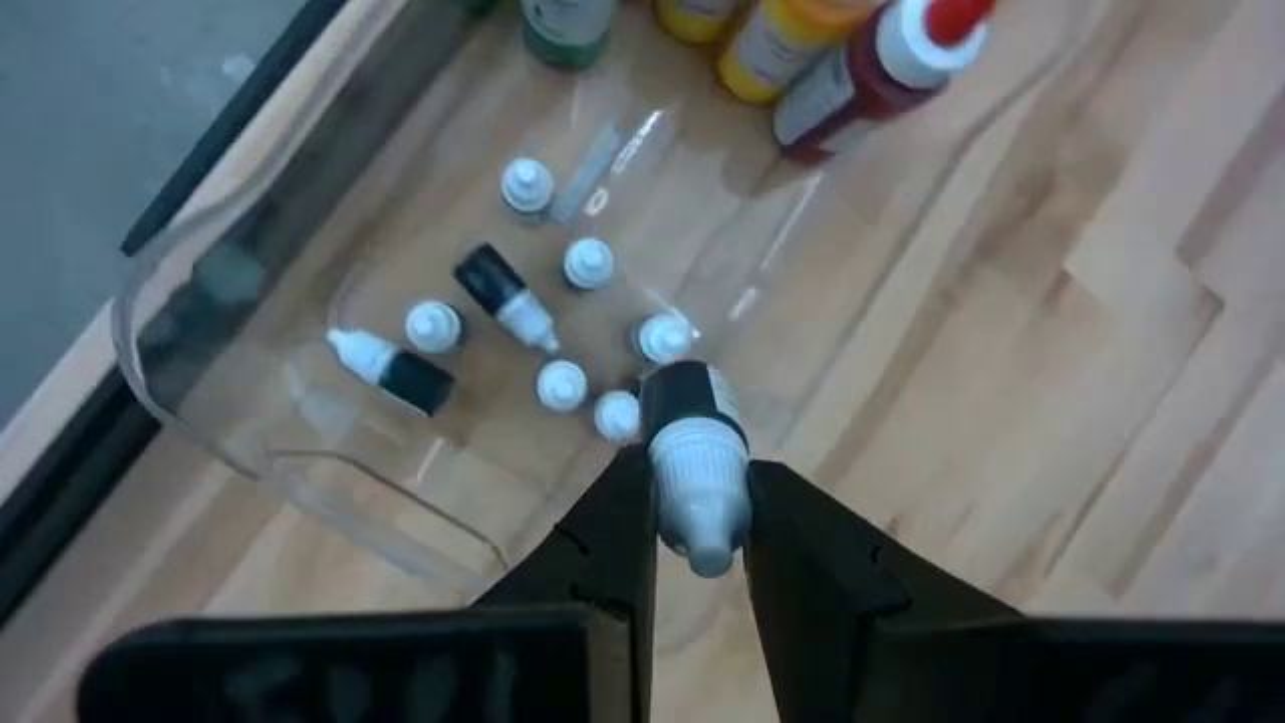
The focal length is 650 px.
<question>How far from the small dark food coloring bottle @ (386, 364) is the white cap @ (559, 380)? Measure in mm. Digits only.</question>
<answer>66</answer>
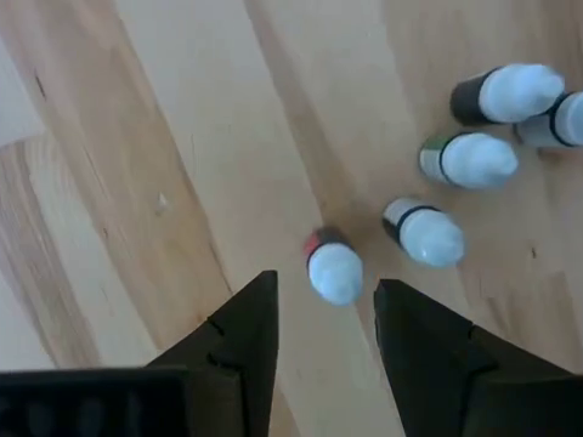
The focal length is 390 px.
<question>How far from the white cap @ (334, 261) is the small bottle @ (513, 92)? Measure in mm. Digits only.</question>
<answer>72</answer>
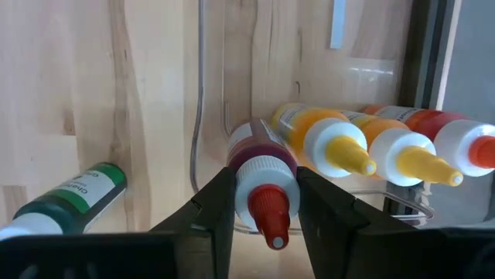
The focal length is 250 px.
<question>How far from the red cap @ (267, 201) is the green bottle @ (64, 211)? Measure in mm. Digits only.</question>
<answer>124</answer>
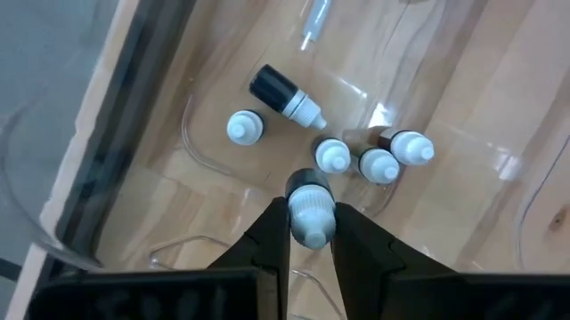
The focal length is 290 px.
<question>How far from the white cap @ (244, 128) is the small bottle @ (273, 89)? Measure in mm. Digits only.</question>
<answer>33</answer>
